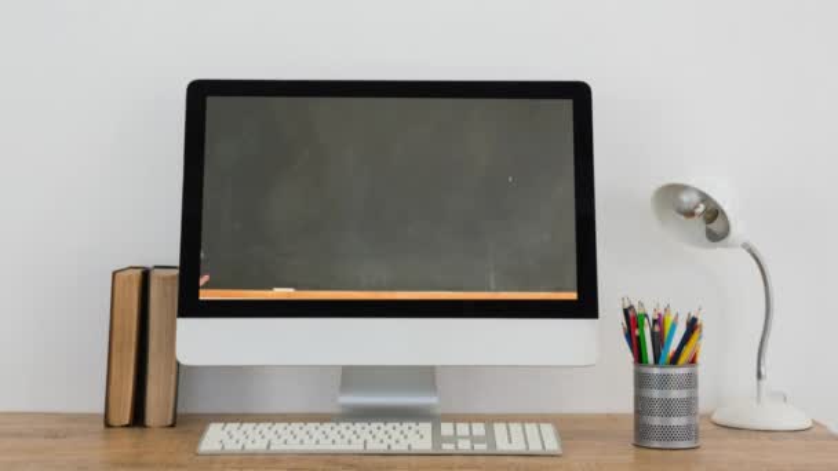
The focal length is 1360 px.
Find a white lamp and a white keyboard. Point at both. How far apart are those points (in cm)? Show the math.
White lamp: at (721, 233), depth ≈ 179.2 cm
White keyboard: at (381, 438), depth ≈ 161.1 cm
Offset across the image ≈ 50.6 cm
Depth offset = 179.2 - 161.1 = 18.1 cm
Straight-line distance = √(offset across the image² + depth offset²) = √(50.6² + 18.1²) = 53.7 cm
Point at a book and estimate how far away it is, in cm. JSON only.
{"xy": [124, 344], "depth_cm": 175.7}
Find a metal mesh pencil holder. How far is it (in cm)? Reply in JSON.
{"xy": [666, 406], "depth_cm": 162.7}
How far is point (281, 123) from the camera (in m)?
1.74
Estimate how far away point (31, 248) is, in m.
1.90
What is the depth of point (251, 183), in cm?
172.6
